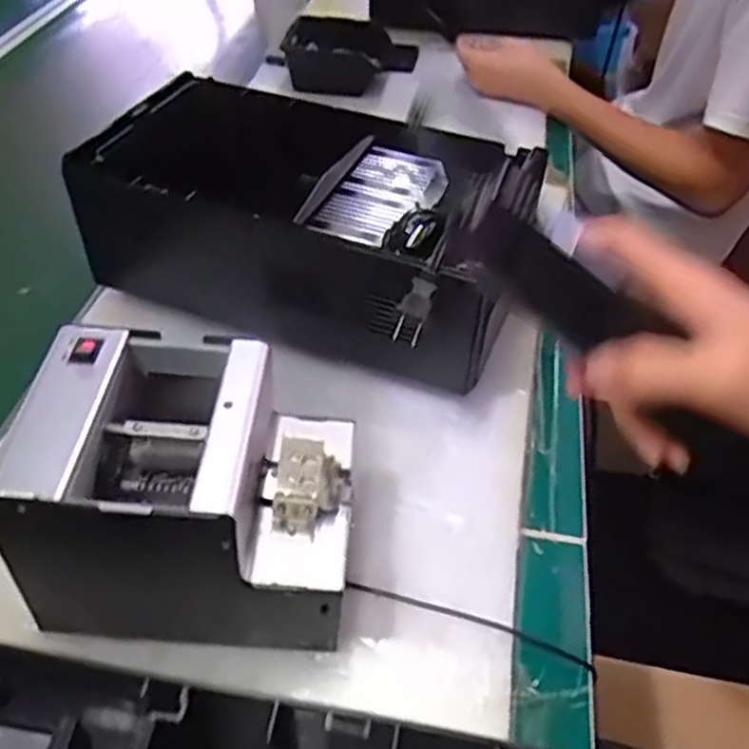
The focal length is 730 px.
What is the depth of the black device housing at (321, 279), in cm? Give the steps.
Endpoints: (70, 205), (501, 314)
True span ≈ 39.2 cm
Span in the image = √((501 − 70)² + (314 − 205)²) = 445 px
Depth = focal length × true span / span in the image = 730 × 39.2 / 445 = 64.3 cm
